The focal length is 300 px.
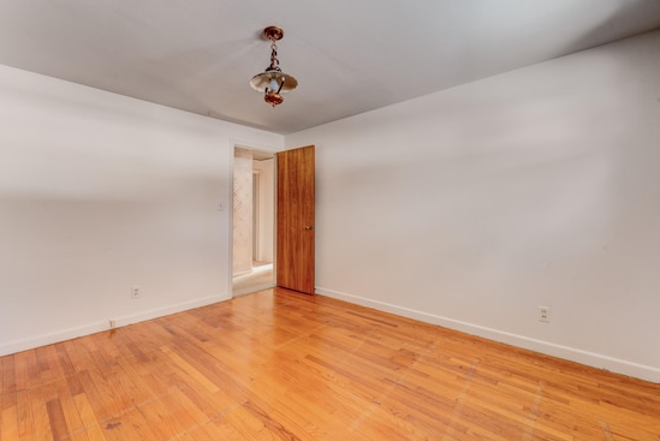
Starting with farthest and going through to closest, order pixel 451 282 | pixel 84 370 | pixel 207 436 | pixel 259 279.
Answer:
1. pixel 259 279
2. pixel 451 282
3. pixel 84 370
4. pixel 207 436

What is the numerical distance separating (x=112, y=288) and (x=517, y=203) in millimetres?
3844

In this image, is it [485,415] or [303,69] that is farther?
[303,69]

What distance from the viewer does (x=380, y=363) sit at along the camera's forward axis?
233 cm

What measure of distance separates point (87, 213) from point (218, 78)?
1.76 meters

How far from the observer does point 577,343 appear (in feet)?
7.70

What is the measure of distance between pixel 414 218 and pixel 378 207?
1.54 feet

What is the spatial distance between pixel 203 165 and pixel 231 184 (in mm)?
424

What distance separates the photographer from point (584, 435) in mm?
1634

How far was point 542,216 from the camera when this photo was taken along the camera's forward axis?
96.4 inches

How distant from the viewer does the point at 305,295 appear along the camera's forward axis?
13.7ft

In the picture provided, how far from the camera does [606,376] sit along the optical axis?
7.11 ft

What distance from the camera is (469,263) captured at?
2.84m

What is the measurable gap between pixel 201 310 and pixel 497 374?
117 inches

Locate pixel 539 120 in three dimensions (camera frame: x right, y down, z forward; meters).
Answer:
(1.71, -0.83, 2.44)

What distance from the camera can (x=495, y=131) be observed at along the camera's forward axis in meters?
2.66

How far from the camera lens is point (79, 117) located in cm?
267

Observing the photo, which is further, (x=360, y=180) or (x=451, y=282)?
(x=360, y=180)

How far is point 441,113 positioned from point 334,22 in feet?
5.21

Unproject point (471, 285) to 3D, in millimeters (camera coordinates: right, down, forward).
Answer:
(1316, 594, 2834)

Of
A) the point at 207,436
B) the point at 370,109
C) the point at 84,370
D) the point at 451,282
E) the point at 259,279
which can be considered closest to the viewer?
the point at 207,436

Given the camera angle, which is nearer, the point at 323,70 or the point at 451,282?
the point at 323,70

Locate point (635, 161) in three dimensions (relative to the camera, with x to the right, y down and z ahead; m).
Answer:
(2.12, -0.42, 2.10)
